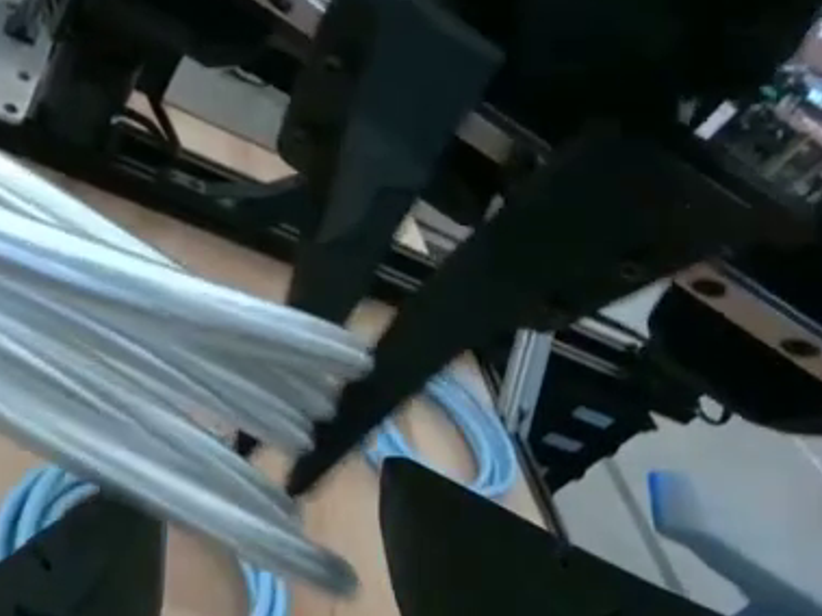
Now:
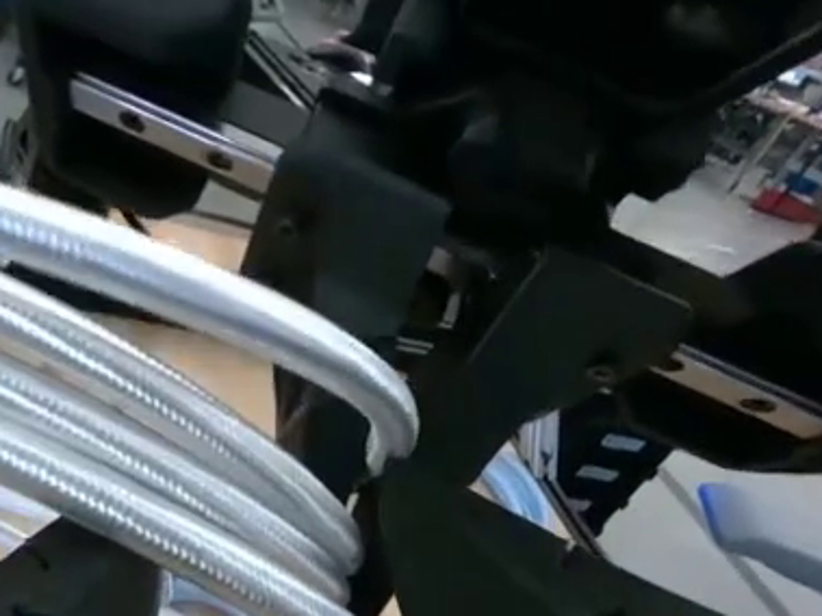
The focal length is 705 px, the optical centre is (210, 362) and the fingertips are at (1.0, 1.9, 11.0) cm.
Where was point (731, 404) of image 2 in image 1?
[771, 344]
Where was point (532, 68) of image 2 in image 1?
out of view
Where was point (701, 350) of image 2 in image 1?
[748, 275]
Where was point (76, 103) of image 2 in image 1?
out of view
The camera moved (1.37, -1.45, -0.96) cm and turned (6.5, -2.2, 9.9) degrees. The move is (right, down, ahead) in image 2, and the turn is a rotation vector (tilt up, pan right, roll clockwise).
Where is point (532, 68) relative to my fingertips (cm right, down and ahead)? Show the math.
Match in image 1: out of view, so can't triangulate
Depth ≈ 12.7 cm
Right of the camera = (x − centre x) × depth ÷ focal length = (532 − 210) × 12.7 ÷ 705 = 5.8 cm
Down from the camera = (y − centre y) × depth ÷ focal length = (68 − 362) × 12.7 ÷ 705 = -5.3 cm
From the fingertips = (right, down, depth) − fingertips = (5.8, -5.3, 12.7) − (1.0, 1.9, 11.0) = (4.8, -7.2, 1.7) cm
Between the fingers? no
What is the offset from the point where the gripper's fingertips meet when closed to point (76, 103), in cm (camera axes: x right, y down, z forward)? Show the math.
Match in image 1: out of view, so can't triangulate
Depth ≈ 14.7 cm
Right of the camera = (x − centre x) × depth ÷ focal length = (76 − 210) × 14.7 ÷ 705 = -2.8 cm
Down from the camera = (y − centre y) × depth ÷ focal length = (103 − 362) × 14.7 ÷ 705 = -5.4 cm
From the fingertips = (right, down, depth) − fingertips = (-2.8, -5.4, 14.7) − (1.0, 1.9, 11.0) = (-3.8, -7.3, 3.7) cm
Between the fingers? no
